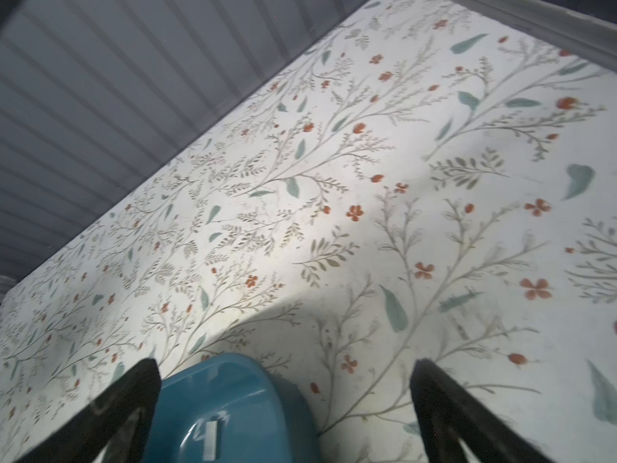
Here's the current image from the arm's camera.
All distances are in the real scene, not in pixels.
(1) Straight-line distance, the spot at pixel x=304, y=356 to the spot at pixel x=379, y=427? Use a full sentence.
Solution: A straight line from the spot at pixel x=304, y=356 to the spot at pixel x=379, y=427 would be 0.069 m long.
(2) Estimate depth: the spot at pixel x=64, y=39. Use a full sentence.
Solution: Along the camera's viewing axis, the spot at pixel x=64, y=39 is 0.357 m out.
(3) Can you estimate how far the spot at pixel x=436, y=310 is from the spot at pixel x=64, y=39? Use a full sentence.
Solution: The 3D distance between the spot at pixel x=64, y=39 and the spot at pixel x=436, y=310 comes to 0.589 m.
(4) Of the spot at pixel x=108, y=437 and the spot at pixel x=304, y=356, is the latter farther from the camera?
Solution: Yes.
